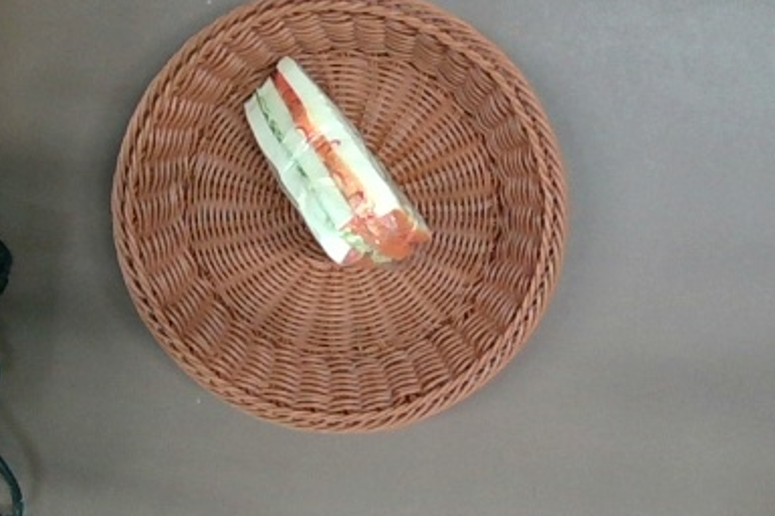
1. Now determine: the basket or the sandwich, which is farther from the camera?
basket
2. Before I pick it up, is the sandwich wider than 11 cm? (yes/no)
No.
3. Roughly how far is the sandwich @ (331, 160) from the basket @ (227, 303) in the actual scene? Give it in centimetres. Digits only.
16.3
